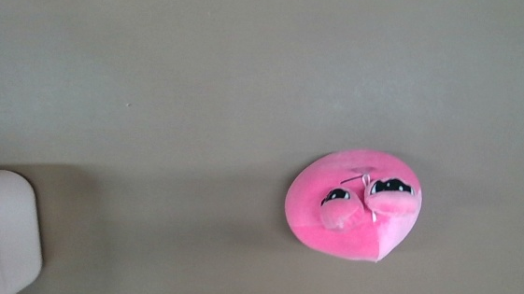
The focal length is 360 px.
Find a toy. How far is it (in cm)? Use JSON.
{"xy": [353, 204], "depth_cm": 38.7}
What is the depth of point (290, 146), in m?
0.570
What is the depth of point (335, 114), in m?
0.561
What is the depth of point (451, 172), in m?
0.569
